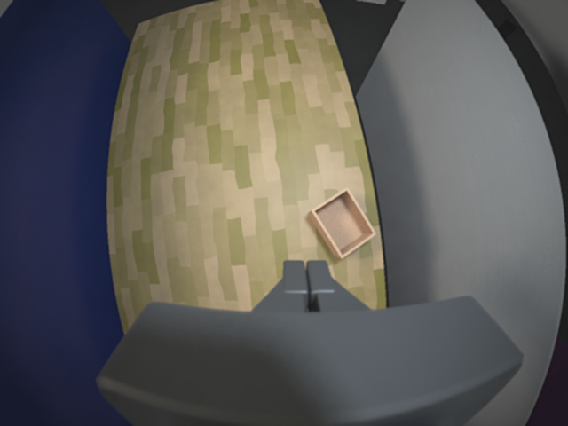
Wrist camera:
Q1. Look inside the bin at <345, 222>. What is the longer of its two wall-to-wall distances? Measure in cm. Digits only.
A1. 9.0

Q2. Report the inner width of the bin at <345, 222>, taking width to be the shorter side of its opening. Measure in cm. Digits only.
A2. 6.9

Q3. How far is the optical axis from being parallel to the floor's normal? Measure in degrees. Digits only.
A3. 5

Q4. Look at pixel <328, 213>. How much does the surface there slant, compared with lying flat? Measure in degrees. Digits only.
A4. 0

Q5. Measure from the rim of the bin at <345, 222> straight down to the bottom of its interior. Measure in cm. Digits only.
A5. 5.0

